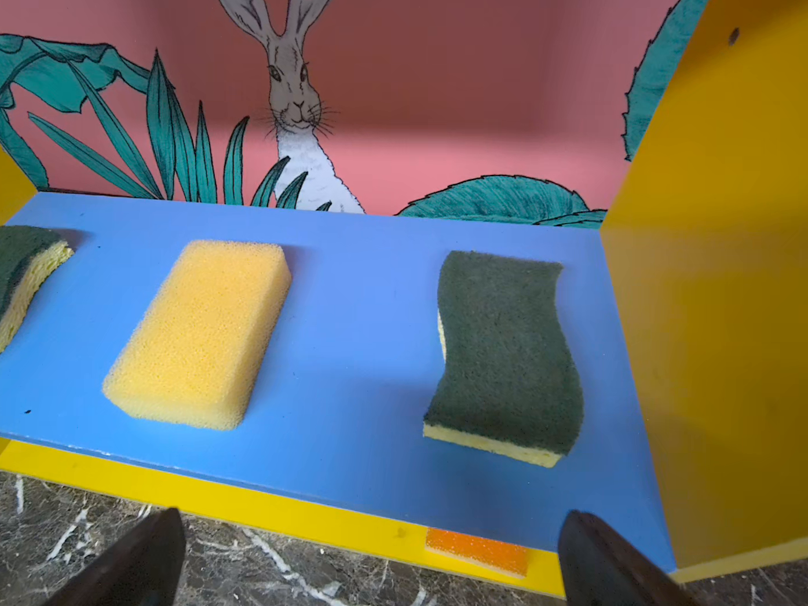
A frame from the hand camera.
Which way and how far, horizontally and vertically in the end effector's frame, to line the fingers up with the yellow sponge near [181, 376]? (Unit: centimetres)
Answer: left 9.5 centimetres; down 3.2 centimetres
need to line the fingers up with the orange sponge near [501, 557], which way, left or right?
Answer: right
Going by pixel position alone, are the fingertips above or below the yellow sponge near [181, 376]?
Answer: below
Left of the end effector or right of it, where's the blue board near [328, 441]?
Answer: left
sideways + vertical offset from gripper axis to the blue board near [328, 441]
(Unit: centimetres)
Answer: left 1.9 centimetres; down 6.2 centimetres
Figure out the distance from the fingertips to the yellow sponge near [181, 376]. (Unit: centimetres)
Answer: approximately 14.7 centimetres
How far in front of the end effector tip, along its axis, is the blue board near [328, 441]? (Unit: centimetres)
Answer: approximately 9.3 centimetres
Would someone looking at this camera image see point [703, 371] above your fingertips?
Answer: yes
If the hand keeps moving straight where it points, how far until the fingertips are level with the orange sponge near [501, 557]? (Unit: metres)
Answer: approximately 0.104 metres
